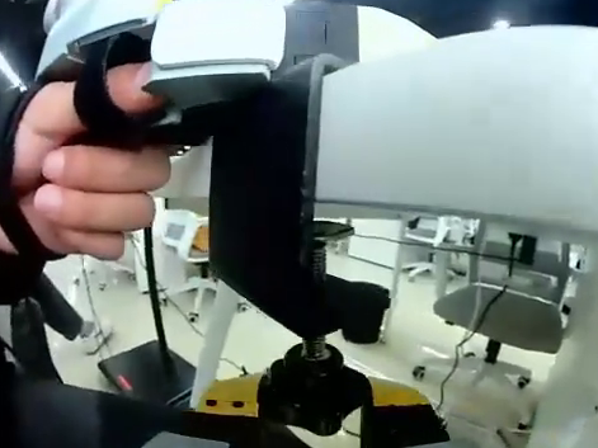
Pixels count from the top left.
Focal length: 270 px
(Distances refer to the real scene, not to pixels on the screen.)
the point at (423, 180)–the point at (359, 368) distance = 1297 mm
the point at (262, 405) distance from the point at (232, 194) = 71 mm
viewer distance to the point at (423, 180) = 33 mm
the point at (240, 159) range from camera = 66 mm
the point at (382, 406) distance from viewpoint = 68 mm
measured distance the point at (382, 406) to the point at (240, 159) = 86 mm
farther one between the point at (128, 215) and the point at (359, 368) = the point at (359, 368)
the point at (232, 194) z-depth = 69 mm
